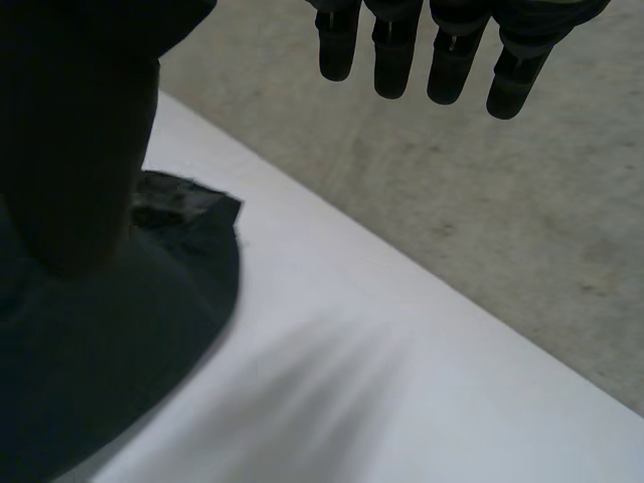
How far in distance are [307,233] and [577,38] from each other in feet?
1.383

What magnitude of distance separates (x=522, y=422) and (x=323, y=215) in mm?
378

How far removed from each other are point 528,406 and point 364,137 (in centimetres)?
44.5

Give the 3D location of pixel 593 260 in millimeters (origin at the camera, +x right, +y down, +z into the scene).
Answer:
(370, 29, 528)

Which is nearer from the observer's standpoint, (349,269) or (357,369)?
(357,369)

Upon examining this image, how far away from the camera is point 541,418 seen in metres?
0.431

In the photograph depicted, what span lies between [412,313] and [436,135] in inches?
11.00

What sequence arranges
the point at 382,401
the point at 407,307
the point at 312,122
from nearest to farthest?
the point at 382,401 → the point at 407,307 → the point at 312,122

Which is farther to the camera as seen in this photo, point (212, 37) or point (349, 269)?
point (212, 37)

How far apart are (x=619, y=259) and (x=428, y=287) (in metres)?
0.247

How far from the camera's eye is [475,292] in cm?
61.2

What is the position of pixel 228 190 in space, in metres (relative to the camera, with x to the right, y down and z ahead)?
(-0.125, -0.066, 0.554)

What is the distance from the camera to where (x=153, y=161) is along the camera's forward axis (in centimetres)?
52.7

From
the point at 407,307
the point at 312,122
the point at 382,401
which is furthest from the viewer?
the point at 312,122

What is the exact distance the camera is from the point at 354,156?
0.672 meters

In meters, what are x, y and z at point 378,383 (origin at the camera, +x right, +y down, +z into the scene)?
(0.054, 0.130, 0.353)

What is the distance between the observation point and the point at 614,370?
21.24 inches

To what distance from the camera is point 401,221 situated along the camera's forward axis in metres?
0.651

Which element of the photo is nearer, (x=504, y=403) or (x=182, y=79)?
(x=504, y=403)

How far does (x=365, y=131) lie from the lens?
2.145ft

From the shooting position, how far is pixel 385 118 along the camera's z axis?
2.078 ft

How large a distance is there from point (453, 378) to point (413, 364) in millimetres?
51

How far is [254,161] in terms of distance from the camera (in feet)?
2.368
